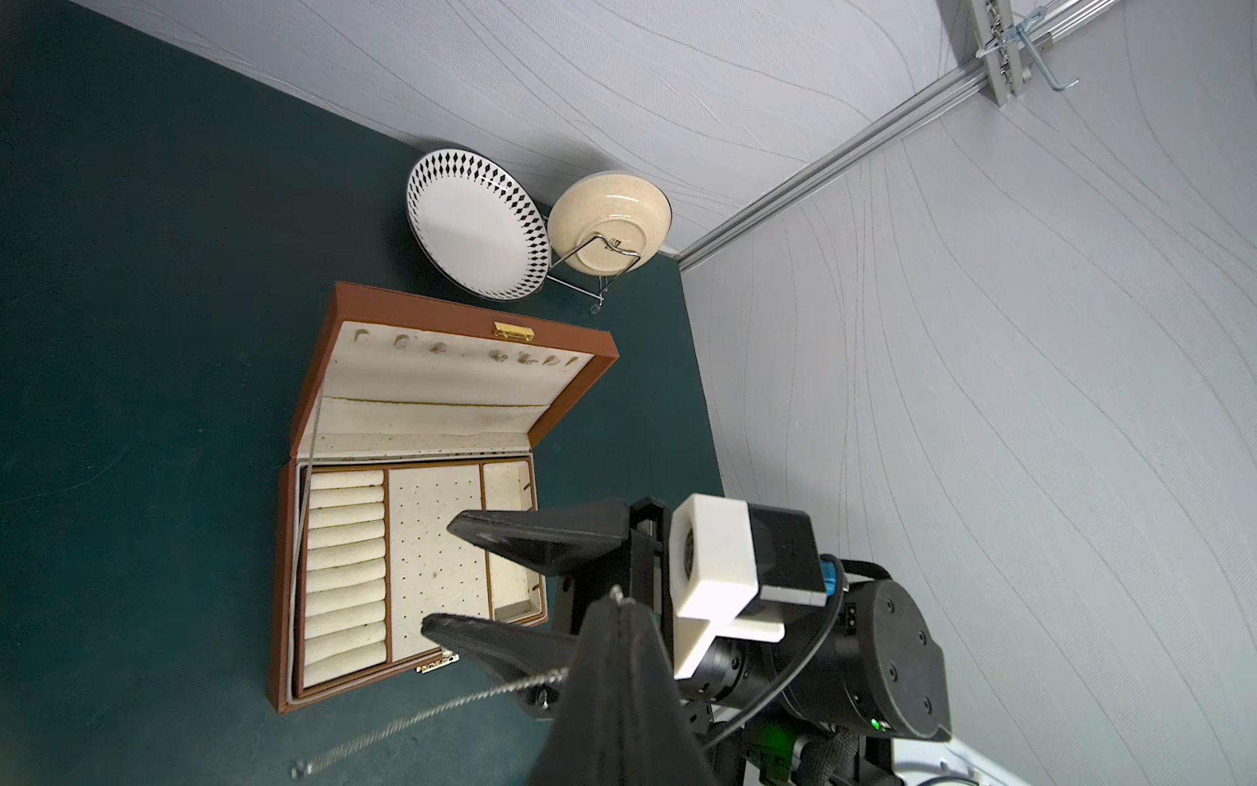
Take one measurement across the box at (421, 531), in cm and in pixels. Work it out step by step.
Physical size ≈ 28.5 cm
Edges: (389, 676), (473, 308)
Size in the image = √((473 − 389)² + (676 − 308)²) = 377 px
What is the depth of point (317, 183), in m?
0.486
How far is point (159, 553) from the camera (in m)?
0.330
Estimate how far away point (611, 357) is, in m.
0.408
